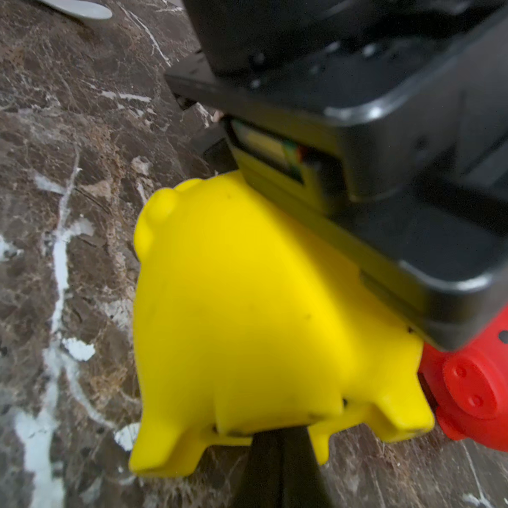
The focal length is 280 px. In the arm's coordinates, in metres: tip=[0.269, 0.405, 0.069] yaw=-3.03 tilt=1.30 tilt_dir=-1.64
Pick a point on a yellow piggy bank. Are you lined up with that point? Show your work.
Yellow piggy bank: at (268, 344)
Going straight down, the gripper lands at: (280, 414)
Error right in the image ≈ -0.024 m
Error up in the image ≈ 0.003 m
Image right, in the arm's axes = (cos(yaw), sin(yaw)) = (cos(-3.03), sin(-3.03)) = (-0.994, -0.111)
Image up, in the arm's axes = (-sin(yaw), cos(yaw)) = (0.111, -0.994)
Move = error right * image right + error up * image up = -0.024 * (-0.994, -0.111) + 0.003 * (0.111, -0.994) = (0.024, 0.000) m
New position = tip + move = (0.269, 0.405) + (0.024, 0.000) = (0.293, 0.405) m
Distance to move = sqrt(0.024^2 + 0.000^2) = 0.024 m
Lined up (within 0.02 m)? 0.024 >= 0.02, so no
